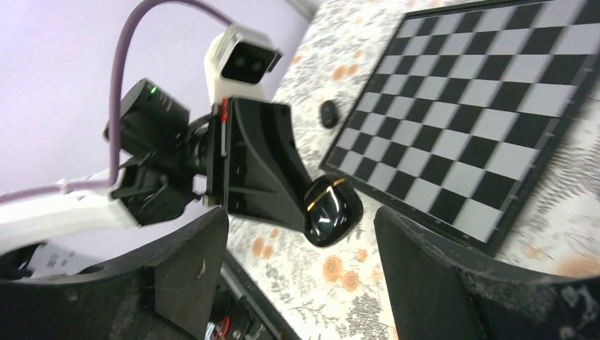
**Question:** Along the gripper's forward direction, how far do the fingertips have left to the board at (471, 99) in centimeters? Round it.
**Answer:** 23 centimeters

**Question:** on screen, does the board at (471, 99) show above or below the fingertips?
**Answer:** above

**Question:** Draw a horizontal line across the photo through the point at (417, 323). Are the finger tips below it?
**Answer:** no

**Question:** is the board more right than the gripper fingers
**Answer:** yes

